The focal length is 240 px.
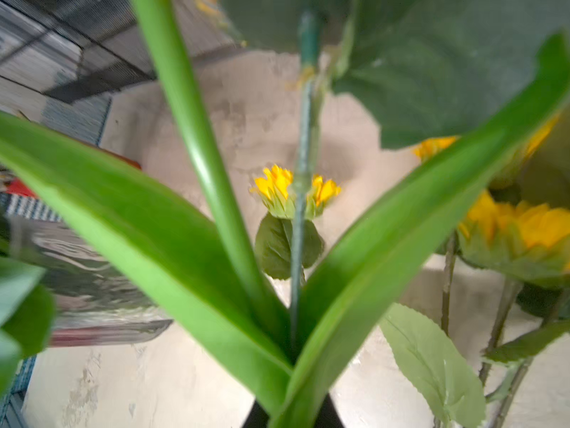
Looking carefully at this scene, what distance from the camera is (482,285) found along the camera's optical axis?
18.2 centimetres

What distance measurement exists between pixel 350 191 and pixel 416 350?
14.1cm

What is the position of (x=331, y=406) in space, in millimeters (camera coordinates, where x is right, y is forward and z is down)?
(12, 62, 46)

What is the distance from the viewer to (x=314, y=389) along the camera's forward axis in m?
0.060

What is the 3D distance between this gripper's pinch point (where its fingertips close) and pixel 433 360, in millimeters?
131

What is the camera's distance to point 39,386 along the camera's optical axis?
20.65 inches

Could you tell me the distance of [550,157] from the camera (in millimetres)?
143

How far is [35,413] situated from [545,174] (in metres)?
0.867

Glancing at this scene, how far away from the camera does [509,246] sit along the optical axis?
12.4 centimetres

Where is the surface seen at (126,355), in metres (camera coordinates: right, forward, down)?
(-0.253, 0.394, 0.211)

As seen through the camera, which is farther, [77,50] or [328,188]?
[77,50]

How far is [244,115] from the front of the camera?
359mm

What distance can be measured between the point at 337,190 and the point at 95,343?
0.325 m

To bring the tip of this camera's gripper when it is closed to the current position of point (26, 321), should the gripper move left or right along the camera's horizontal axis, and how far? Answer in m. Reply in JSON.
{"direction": "left", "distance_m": 0.126}

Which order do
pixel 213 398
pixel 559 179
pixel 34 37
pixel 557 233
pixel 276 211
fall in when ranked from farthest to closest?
1. pixel 34 37
2. pixel 213 398
3. pixel 276 211
4. pixel 559 179
5. pixel 557 233

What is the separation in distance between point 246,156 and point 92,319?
0.234m

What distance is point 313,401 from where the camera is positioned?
61 mm

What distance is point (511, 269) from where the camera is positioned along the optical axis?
128 mm

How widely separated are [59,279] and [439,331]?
24.9cm

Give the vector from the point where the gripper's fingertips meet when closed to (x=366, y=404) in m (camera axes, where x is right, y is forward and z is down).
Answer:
(0.068, 0.112, 0.105)

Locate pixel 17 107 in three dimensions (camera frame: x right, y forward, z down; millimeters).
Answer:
(-580, 536, -216)

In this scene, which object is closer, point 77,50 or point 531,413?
point 531,413

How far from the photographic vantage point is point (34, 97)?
0.552 m

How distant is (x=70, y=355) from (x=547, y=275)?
0.704 metres

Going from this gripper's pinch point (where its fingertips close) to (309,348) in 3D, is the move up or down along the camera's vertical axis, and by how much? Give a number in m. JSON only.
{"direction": "up", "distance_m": 0.019}

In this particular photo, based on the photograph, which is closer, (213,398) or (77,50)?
(213,398)

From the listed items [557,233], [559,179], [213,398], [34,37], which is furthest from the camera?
[34,37]
